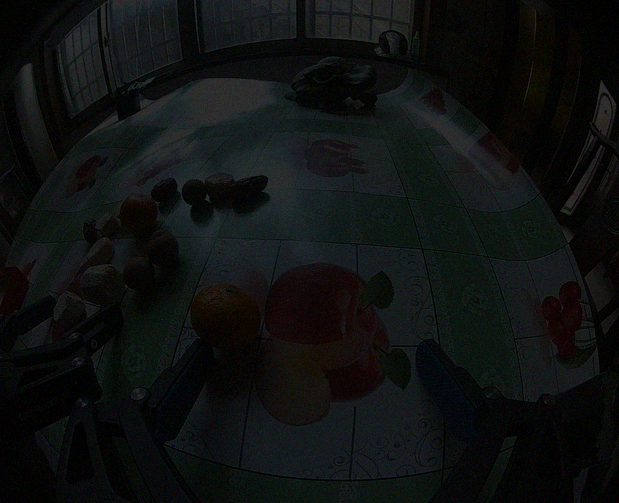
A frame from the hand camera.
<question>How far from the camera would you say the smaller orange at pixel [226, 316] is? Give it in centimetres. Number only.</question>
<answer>9.8</answer>
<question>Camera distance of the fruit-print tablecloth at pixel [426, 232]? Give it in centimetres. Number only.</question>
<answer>16.2</answer>
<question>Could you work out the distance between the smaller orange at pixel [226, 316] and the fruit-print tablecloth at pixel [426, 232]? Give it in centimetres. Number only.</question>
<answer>14.7</answer>
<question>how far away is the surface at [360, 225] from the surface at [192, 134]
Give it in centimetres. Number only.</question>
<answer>31.7</answer>
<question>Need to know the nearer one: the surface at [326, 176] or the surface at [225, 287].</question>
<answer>surface at [225, 287]</answer>
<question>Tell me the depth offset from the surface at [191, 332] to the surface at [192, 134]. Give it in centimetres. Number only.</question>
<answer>17.6</answer>
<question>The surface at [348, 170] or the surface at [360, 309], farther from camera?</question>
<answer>surface at [348, 170]</answer>
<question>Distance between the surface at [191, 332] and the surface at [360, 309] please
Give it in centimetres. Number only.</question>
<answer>9.4</answer>
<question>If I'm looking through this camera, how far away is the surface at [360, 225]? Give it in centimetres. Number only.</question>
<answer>16.6</answer>
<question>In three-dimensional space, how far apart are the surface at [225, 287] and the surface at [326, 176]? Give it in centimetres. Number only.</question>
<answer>14.7</answer>
